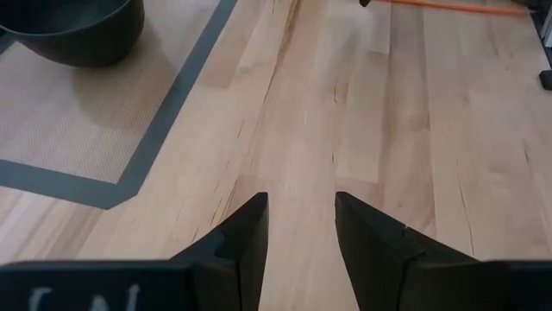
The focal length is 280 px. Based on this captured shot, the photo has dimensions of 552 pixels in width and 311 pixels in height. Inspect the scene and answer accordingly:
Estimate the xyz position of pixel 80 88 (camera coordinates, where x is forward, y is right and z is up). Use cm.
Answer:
(33.4, -23.9, 8.4)

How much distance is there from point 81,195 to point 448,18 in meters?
0.51

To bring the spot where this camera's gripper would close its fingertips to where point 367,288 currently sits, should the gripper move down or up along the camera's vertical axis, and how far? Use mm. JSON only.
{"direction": "down", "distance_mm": 17}

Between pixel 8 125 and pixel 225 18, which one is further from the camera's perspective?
pixel 225 18

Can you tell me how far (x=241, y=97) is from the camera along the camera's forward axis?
32.3 cm

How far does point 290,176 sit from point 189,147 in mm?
110

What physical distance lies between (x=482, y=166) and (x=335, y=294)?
0.19m

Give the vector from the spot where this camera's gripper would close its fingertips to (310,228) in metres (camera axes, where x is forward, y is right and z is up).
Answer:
(0.136, 0.018, -0.043)

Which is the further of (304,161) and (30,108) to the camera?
(30,108)

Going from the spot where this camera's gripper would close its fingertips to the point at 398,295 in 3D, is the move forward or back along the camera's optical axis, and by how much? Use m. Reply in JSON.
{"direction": "back", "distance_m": 0.048}

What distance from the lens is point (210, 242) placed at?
0.07m

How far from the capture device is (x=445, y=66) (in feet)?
1.14

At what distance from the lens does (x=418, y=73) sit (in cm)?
34.0

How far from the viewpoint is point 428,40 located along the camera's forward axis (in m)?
0.37

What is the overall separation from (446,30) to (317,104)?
22.9 centimetres

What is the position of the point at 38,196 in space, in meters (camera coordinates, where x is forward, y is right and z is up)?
(0.264, -0.229, -0.036)

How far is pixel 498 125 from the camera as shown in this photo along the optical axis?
0.983 ft

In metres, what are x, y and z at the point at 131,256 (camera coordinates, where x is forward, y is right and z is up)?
(0.235, -0.125, -0.083)

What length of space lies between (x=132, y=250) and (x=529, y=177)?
0.38m

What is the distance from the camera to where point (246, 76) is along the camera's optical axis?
0.34 m

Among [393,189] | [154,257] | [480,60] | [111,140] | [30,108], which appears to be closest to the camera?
[154,257]

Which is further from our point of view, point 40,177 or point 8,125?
point 8,125

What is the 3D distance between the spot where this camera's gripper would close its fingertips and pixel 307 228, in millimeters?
144

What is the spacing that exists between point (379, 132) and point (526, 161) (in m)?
0.15

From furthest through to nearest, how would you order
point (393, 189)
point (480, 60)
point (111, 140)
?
point (480, 60)
point (111, 140)
point (393, 189)

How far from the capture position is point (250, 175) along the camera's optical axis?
0.27m

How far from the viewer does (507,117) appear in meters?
0.31
